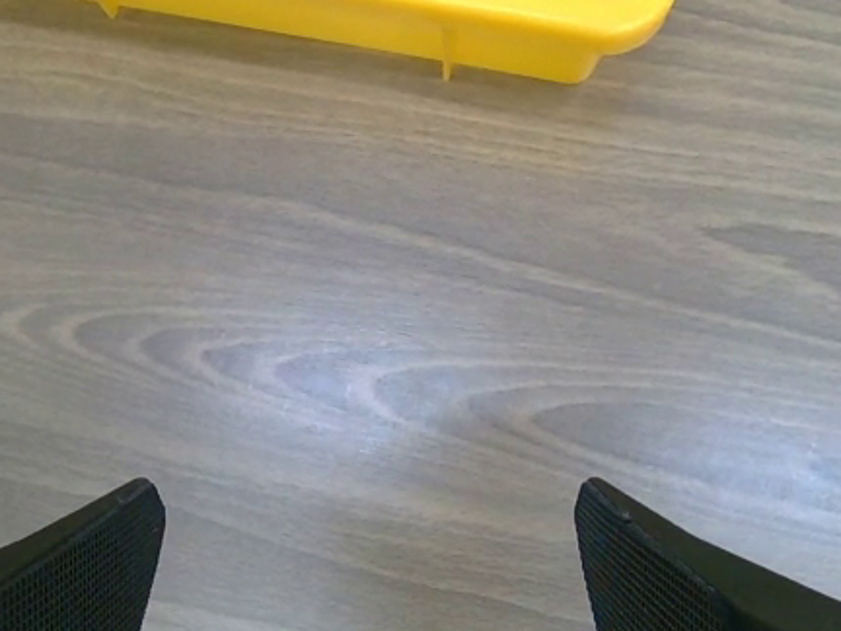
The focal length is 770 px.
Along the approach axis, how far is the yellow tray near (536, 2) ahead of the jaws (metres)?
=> The yellow tray near (536, 2): 0.139 m.
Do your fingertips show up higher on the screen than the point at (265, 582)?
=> Yes.
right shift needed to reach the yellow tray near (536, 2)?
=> Yes
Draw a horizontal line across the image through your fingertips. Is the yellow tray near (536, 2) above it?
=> Yes.
